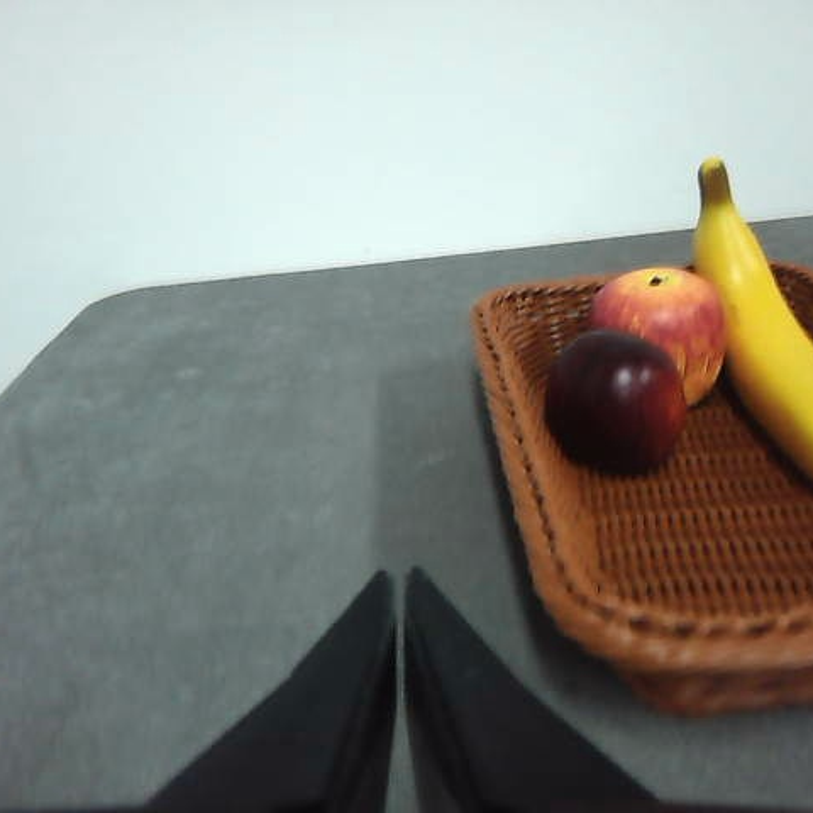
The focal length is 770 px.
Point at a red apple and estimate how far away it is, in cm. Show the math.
Position in the image: (668, 305)
Opposite edges: (617, 277), (721, 361)
Apparent size = √((721 - 617)² + (361 - 277)²) = 134 px
Actual size ≈ 6.7 cm
Distance from the camera = focal length × actual size / apparent size = 770 × 6.7 / 134 = 38.5 cm
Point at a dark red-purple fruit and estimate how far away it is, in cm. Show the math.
Position in the image: (615, 398)
Opposite edges: (549, 381), (682, 421)
Apparent size = √((682 - 549)² + (421 - 381)²) = 139 px
Actual size ≈ 6.1 cm
Distance from the camera = focal length × actual size / apparent size = 770 × 6.1 / 139 = 33.8 cm
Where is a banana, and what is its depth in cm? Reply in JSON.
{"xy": [800, 397], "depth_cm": 34.3}
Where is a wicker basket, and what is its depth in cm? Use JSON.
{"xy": [732, 585], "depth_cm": 29.5}
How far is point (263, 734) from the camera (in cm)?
7.7
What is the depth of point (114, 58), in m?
0.64
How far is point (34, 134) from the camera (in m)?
0.66
